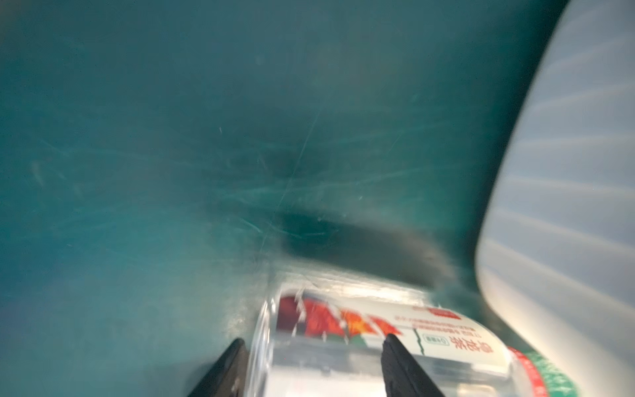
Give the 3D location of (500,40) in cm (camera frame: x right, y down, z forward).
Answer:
(9.3, -8.0, 11.1)

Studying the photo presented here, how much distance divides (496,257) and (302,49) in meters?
0.140

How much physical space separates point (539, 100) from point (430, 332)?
0.392 ft

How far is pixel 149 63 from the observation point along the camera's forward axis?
0.107 metres

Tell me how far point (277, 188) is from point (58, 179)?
116mm

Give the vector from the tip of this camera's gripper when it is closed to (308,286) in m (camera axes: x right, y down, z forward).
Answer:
(-0.003, -0.007, 0.048)

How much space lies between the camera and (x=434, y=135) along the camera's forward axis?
121 mm

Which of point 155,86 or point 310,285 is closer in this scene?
point 155,86

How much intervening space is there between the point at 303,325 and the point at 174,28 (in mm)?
141

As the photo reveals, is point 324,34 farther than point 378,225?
No

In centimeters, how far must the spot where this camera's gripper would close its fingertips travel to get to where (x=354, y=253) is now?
5.7

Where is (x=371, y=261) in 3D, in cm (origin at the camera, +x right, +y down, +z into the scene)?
(3.6, 2.9, 13.9)

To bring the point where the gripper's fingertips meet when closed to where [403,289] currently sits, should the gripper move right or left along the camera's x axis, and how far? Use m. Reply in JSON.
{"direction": "right", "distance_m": 0.059}

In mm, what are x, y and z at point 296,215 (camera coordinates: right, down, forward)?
(-10, 2, 129)

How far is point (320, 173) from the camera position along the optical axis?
12.4 centimetres

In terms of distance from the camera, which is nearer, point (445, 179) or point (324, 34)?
point (324, 34)

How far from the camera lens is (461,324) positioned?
12.5cm

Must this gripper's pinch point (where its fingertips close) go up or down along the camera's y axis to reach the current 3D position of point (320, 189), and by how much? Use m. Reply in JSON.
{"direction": "up", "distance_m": 0.063}

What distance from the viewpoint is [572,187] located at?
0.087 metres

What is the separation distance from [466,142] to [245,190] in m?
0.125

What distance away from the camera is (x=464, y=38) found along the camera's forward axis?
0.360ft

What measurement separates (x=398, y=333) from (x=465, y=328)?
1.81 inches

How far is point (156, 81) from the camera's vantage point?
0.109 meters

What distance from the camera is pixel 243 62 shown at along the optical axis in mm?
108

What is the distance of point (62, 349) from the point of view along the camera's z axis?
146 mm
